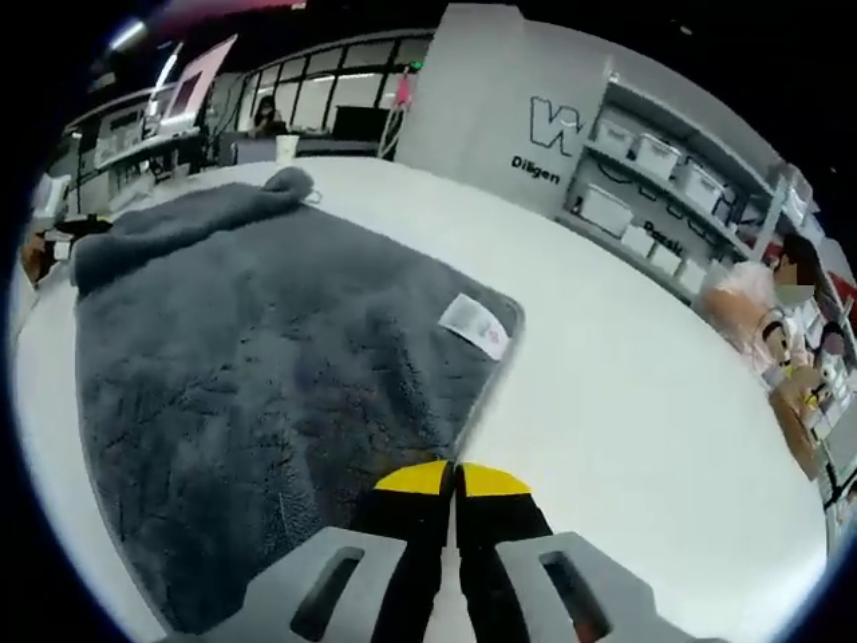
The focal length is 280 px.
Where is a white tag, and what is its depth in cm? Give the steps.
Location: (465, 318)
Endpoints: (449, 307), (506, 344)
Size in the image = sqrt((506 - 449)^2 + (344 - 307)^2) = 68 px
Physical size: about 5.0 cm
Depth = focal length * physical size / size in the image = 280 * 5.0 / 68 = 20.6 cm
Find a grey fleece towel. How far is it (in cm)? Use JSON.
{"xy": [269, 365], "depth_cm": 12.0}
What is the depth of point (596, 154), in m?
1.649
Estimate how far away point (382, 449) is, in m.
0.114
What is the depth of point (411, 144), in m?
2.296
